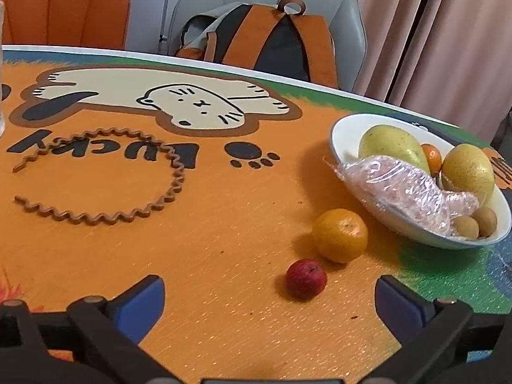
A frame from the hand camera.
Estimate depth: the loose mandarin. Reply in plain English.
24.7 cm, roughly.

Ignore everything else; how wide is the small red fruit? Reply in plain English.
Maybe 2.8 cm.

From where the camera stands, is the small red fruit or the white bowl closer? Reply in plain English.
Pretty sure it's the small red fruit.

